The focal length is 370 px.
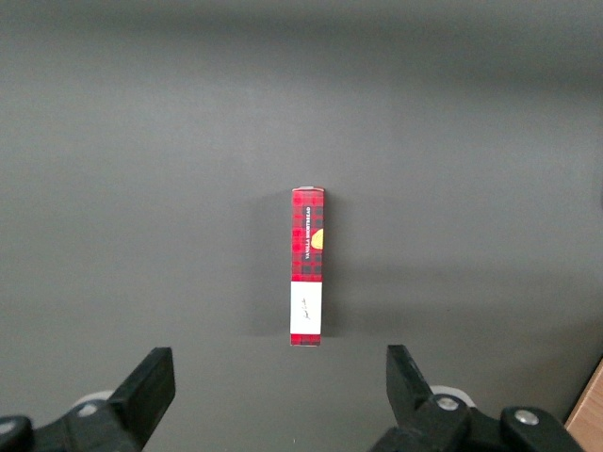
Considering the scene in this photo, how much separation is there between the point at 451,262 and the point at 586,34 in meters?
0.364

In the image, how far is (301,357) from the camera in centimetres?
59.7

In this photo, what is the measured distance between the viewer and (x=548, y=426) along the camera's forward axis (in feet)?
0.293

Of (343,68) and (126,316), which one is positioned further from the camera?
(126,316)

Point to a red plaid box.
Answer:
(309, 267)

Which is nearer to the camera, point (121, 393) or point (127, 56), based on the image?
point (121, 393)

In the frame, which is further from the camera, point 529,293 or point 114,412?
point 529,293

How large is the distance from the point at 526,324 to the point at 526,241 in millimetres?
136

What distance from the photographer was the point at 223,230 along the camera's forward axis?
56.2 cm

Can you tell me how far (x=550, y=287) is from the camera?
1.872 feet

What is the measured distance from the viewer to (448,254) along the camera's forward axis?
1.846 ft

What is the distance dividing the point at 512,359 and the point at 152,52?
72.9cm

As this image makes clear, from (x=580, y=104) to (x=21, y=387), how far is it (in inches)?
38.86

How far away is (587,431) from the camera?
0.592 meters

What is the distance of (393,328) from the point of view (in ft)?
1.919

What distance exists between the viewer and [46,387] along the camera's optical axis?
613 mm

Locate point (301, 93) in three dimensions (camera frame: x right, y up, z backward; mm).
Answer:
(-4, 198, -525)

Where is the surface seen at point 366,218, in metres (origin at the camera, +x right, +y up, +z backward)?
(0.095, 0.018, -0.556)
